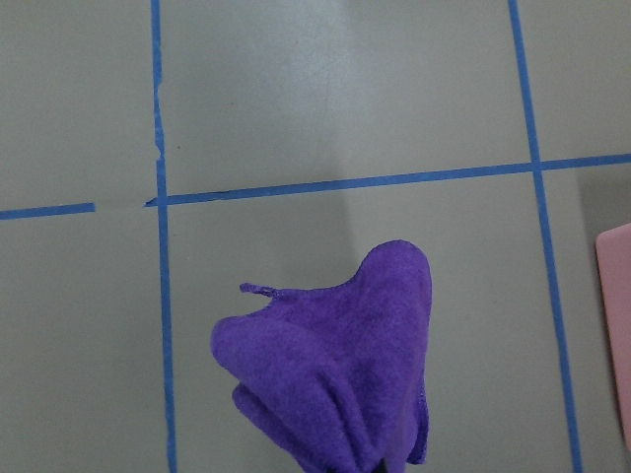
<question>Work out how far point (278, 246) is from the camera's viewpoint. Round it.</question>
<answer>Approximately 48 cm</answer>
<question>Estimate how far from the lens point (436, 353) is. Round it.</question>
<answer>Approximately 47 cm</answer>
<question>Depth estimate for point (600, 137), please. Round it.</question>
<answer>Approximately 49 cm</answer>
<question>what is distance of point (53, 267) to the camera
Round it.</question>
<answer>Approximately 48 cm</answer>
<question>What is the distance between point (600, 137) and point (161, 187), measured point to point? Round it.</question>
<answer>Approximately 48 cm</answer>
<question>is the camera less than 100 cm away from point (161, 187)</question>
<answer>Yes</answer>
